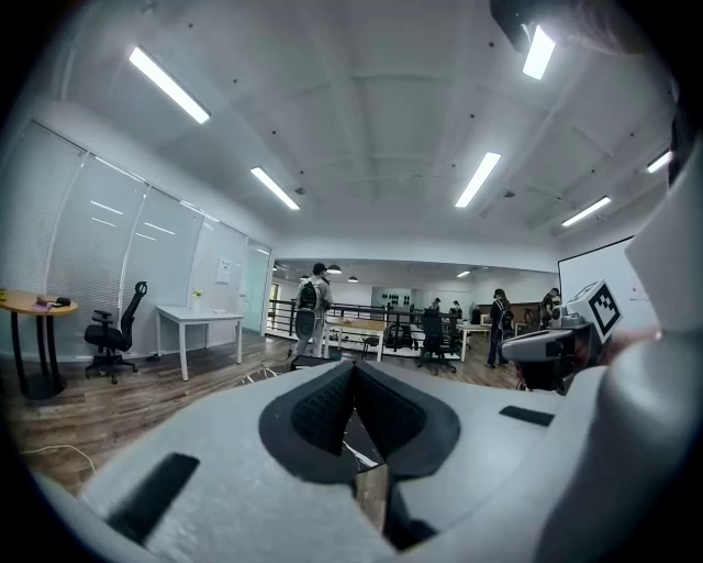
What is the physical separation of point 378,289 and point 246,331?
3948 millimetres

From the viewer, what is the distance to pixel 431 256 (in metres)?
3.562

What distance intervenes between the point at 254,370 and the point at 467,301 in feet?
19.167

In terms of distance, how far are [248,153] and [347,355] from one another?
445.7 cm

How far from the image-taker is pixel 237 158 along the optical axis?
7.888 ft

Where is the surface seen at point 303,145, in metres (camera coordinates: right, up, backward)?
(-0.871, 2.505, -2.517)

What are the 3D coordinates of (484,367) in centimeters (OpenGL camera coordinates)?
(259.9, -169.7, -246.1)

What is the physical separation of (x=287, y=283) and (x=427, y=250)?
179.21 inches

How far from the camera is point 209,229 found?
2428mm

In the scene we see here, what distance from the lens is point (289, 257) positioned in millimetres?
4390

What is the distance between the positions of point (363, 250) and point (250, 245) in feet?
9.048

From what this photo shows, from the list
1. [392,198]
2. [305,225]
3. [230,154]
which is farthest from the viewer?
[305,225]

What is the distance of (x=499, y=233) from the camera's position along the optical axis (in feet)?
10.647

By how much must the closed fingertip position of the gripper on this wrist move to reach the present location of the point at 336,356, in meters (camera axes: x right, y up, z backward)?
(-0.266, -1.362, -2.779)

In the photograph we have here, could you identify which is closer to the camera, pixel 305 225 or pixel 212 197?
pixel 212 197

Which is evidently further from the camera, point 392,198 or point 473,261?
point 392,198

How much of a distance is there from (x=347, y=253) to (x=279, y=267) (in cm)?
307.3

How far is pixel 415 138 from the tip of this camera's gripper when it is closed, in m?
3.397

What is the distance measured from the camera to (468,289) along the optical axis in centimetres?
472.9

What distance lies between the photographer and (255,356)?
8.391 ft

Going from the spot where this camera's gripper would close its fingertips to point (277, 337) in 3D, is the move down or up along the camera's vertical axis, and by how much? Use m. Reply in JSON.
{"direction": "down", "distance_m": 1.484}

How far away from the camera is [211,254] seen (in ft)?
8.340

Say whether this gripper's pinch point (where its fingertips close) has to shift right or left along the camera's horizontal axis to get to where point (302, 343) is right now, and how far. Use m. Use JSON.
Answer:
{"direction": "left", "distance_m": 0.785}

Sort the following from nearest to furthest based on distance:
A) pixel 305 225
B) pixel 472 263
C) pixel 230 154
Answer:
1. pixel 230 154
2. pixel 472 263
3. pixel 305 225

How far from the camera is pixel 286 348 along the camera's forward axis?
3.338 meters

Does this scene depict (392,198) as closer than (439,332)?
No

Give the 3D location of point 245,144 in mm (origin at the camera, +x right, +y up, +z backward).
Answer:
(-1862, 2409, -2142)
